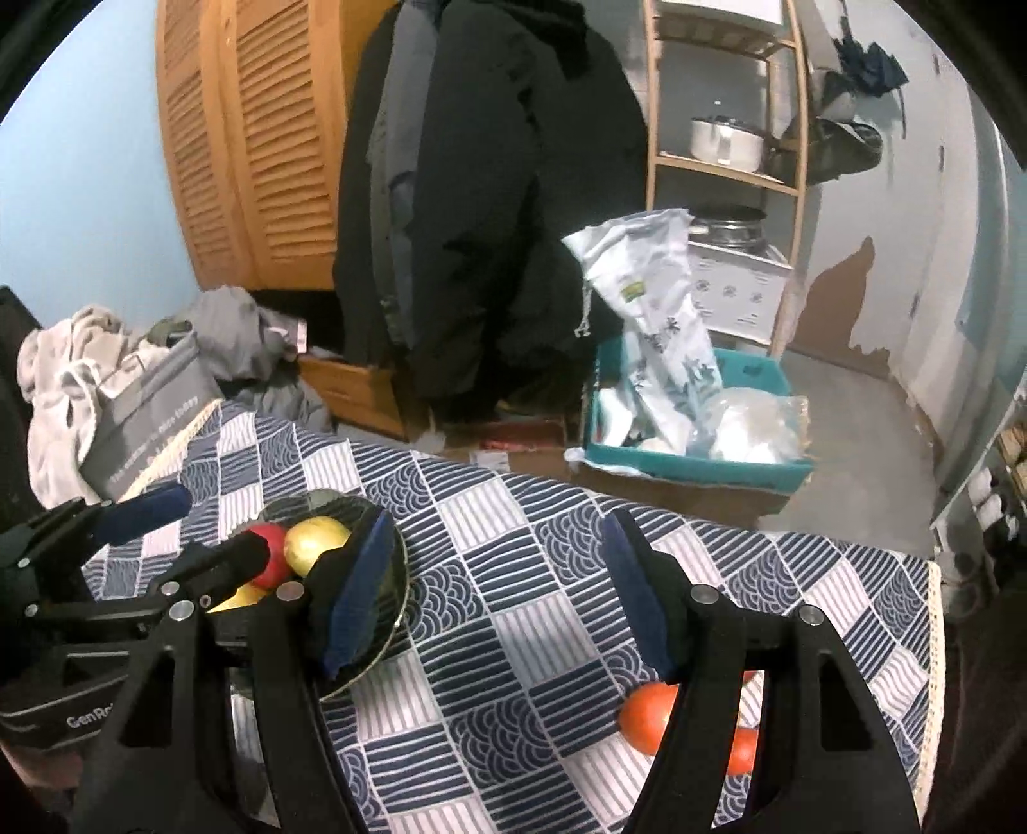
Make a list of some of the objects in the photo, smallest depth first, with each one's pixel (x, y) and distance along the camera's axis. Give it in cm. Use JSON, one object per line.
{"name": "orange tomato", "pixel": [644, 717], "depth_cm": 21.0}
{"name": "yellow fruit", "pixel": [305, 541], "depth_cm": 32.3}
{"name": "black wire bowl", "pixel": [393, 596], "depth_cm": 34.3}
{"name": "black coat", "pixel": [534, 133], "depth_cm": 45.5}
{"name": "white plastic bag", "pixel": [638, 263], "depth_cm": 48.5}
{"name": "white plastic bag", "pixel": [746, 425], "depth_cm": 49.2}
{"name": "white pot", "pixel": [719, 140], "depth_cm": 49.5}
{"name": "teal plastic bin", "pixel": [737, 369], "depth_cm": 63.2}
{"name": "black coat", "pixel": [367, 342], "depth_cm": 69.2}

